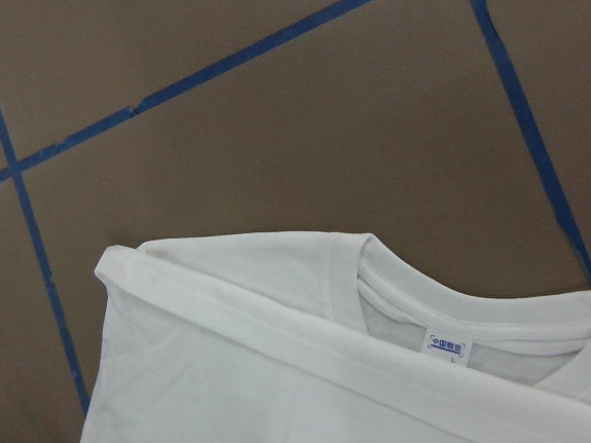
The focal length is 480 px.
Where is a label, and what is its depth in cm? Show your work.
Position in the image: (447, 345)
Opposite edges: (424, 338), (469, 353)
Span in pixels = √((469 − 424)² + (353 − 338)²) = 47 px
Real span ≈ 3.0 cm
Distance = focal length × real span / span in pixels = 480 × 3.0 / 47 = 30.6 cm
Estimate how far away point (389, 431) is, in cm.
32.5
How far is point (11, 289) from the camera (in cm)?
40.9
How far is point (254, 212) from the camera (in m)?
0.353
